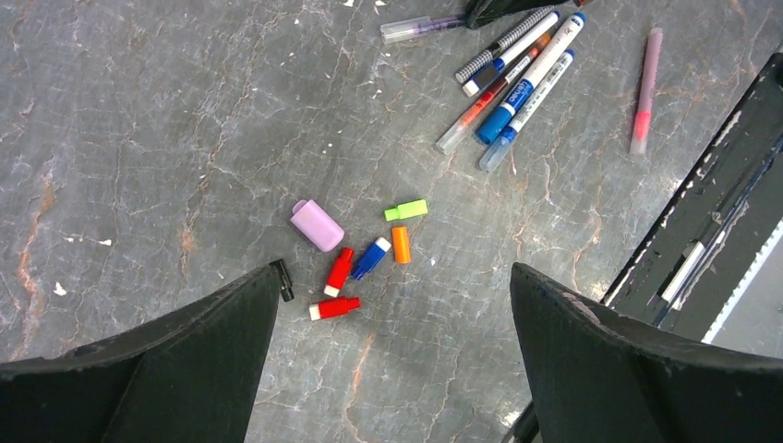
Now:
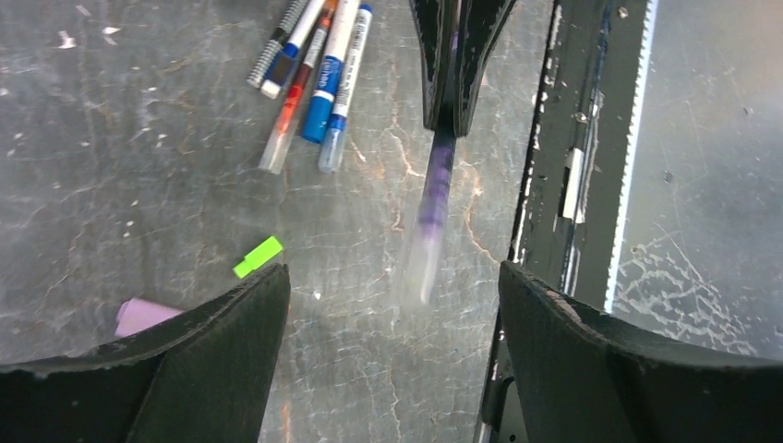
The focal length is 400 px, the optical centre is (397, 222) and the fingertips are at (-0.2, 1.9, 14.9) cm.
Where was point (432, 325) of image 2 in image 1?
[508, 332]
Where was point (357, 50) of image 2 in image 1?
[549, 84]
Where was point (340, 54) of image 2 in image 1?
[534, 82]
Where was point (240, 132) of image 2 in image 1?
[433, 111]
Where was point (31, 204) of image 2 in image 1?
[278, 104]
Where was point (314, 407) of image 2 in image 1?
[391, 348]
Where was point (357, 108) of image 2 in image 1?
[528, 129]
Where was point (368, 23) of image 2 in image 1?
[567, 66]
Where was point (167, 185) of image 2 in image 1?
[366, 129]
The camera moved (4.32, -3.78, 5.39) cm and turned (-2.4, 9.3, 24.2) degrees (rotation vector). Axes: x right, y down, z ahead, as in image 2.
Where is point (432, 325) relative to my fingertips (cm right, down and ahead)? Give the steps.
Match in image 1: (508, 332)
Lens distortion: small
Corrected for the turn = (508, 332) rotated by (2.4, -9.3, -24.2) degrees = (472, 272)
Parallax in y = 272 - 325 = -53 px
Pixels from centre = 272 - 222 = 50 px
Depth = (focal length * move down - pixels from centre * move ahead) / parallax = (400 * (-3.78) - 50 * 5.39) / (-53) = (-1512 - 269.5) / (-53) = -1781.5 / (-53) = 33.6 cm
Right of the camera = (x - centre x) * depth / focal length = (432 - 397) * 33.6 / 400 = 2.9 cm
Down from the camera = (y - centre y) * depth / focal length = (325 - 222) * 33.6 / 400 = 8.7 cm
From the fingertips = (right, down, depth) - fingertips = (2.9, 8.7, 33.6) - (-0.2, 1.9, 14.9) = (3.1, 6.8, 18.7) cm
Between the fingers? no
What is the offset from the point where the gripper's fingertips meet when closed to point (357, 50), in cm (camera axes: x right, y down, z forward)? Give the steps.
Match in image 1: (549, 84)
Lens distortion: small
Corrected for the turn = (549, 84) rotated by (2.4, -9.3, -24.2) degrees = (411, 34)
Parallax in x = 411 - 357 = 54 px
Pixels from centre = 411 - 397 = 14 px
Depth = (focal length * move right - pixels from centre * move ahead) / parallax = (400 * 4.32 - 14 * 5.39) / 54 = (1728 - 75.46) / 54 = 1652.54 / 54 = 30.6 cm
Right of the camera = (x - centre x) * depth / focal length = (357 - 397) * 30.6 / 400 = -3.1 cm
Down from the camera = (y - centre y) * depth / focal length = (50 - 222) * 30.6 / 400 = -13.2 cm
From the fingertips = (right, down, depth) - fingertips = (-3.1, -13.2, 30.6) - (-0.2, 1.9, 14.9) = (-2.9, -15.1, 15.7) cm
Between the fingers? no
